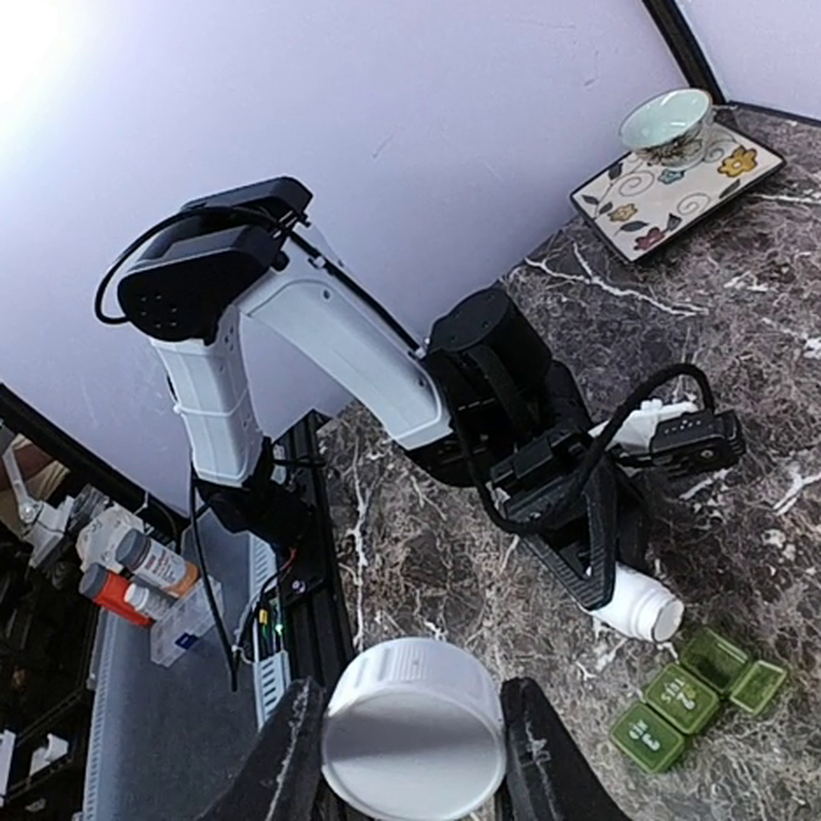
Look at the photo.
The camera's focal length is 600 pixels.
Which way along the image's horizontal axis does the round white cap near (413, 749) need to go to meet the green plastic compartment box near (642, 734)? Reply with left or right.
Right

Imagine the robot picked up the round white cap near (413, 749) and placed it at the green plastic compartment box near (642, 734). Would it have moved the object closer to the camera or farther from the camera?
Farther

